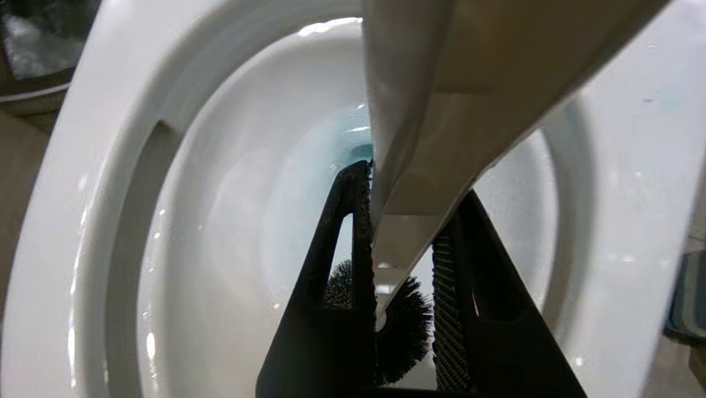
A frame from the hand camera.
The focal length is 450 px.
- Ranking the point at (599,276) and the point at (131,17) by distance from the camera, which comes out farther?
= point at (131,17)
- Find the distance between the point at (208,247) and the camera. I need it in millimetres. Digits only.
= 357
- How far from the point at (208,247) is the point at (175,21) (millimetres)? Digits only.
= 167
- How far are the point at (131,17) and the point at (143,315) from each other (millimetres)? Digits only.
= 193
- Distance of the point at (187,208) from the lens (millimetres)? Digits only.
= 342
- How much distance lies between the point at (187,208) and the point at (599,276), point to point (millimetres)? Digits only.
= 281
